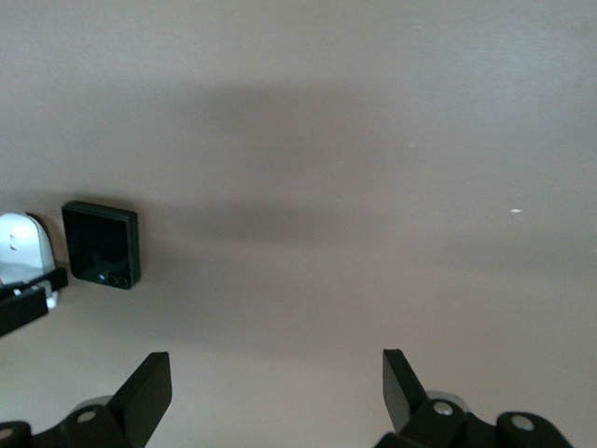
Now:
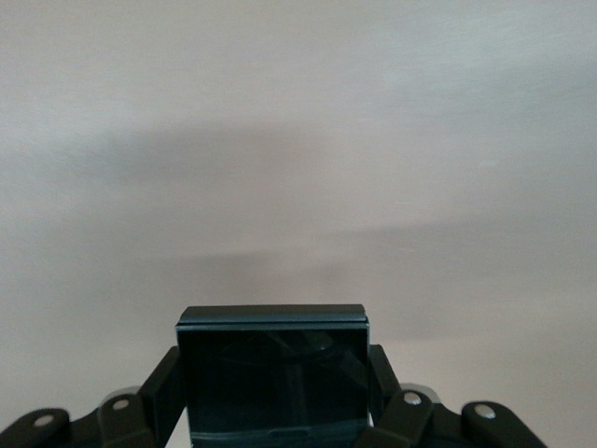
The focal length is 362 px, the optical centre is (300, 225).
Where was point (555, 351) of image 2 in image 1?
[440, 308]
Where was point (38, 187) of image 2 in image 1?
[81, 93]
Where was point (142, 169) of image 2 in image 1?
[152, 94]
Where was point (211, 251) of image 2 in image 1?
[191, 166]
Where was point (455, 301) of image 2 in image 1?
[366, 248]
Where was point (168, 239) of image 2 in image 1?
[163, 150]
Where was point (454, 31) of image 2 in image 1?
[395, 30]
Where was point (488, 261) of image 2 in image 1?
[396, 222]
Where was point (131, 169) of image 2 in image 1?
[145, 93]
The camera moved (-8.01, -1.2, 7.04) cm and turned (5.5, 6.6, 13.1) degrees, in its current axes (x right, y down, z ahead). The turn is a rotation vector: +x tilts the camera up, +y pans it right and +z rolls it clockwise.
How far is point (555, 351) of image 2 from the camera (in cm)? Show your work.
Match in image 1: (440, 308)
Lens distortion: small
With the camera's turn undone = (440, 308) rotated by (-5.5, -6.6, -13.1) degrees = (415, 312)
Parallax in x = 415 - 555 = -140 px
Pixels from centre = 415 - 300 = 115 px
Depth = (focal length × move right - pixels from centre × move ahead) / parallax = (362 × (-8.01) - 115 × 7.04) / (-140) = (-2899.62 - 809.6) / (-140) = -3709.22 / (-140) = 26.5 cm
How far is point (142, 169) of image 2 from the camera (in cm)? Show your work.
Match in image 1: (152, 94)
Lens distortion: small
With the camera's turn undone = (152, 94) rotated by (-5.5, -6.6, -13.1) degrees = (82, 168)
Parallax in x = 82 - 142 = -60 px
Pixels from centre = 82 - 300 = -218 px
Depth = (focal length × move right - pixels from centre × move ahead) / parallax = (362 × (-8.01) - (-218) × 7.04) / (-60) = (-2899.62 - (-1534.72)) / (-60) = -1364.9 / (-60) = 22.7 cm
